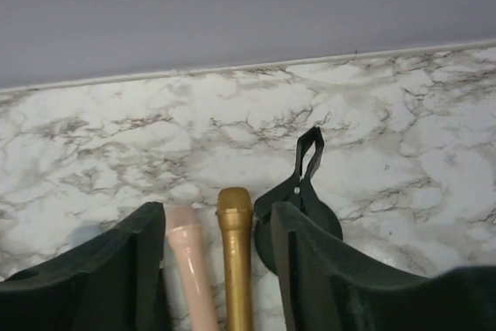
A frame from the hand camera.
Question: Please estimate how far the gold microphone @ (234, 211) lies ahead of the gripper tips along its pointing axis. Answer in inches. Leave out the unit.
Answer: 5.8

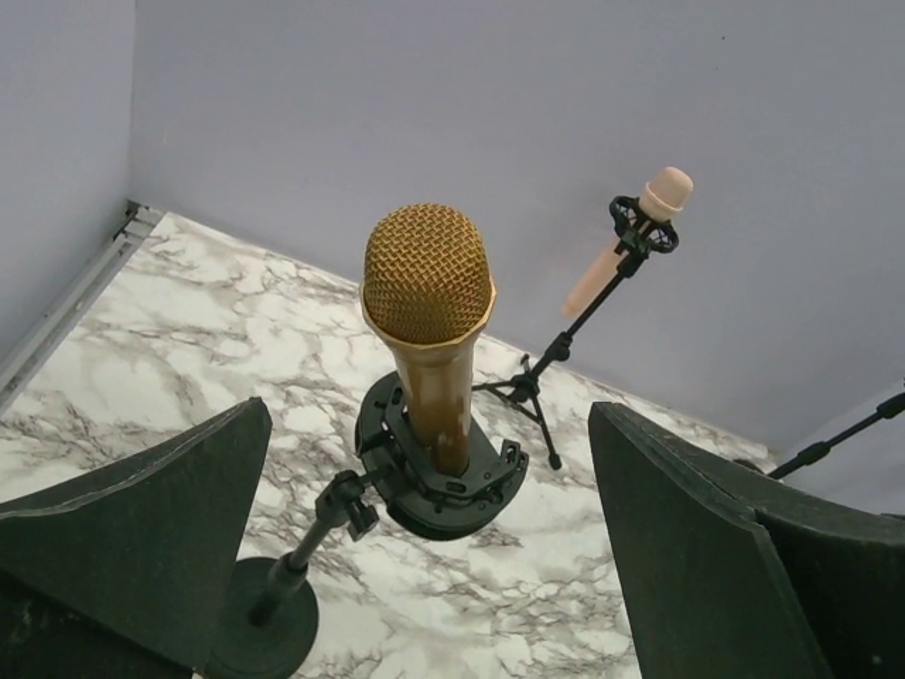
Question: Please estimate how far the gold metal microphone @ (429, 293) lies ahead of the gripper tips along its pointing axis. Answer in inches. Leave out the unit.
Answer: 1.8

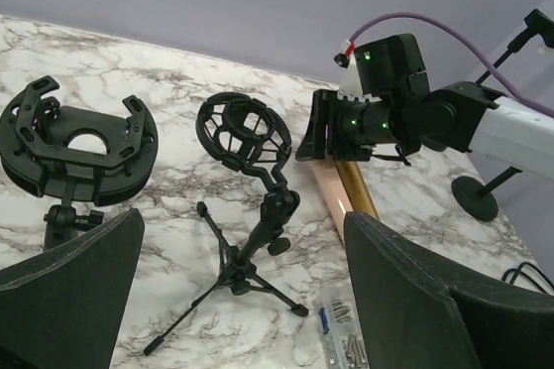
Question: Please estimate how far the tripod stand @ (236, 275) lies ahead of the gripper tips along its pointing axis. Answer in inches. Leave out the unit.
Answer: 4.1

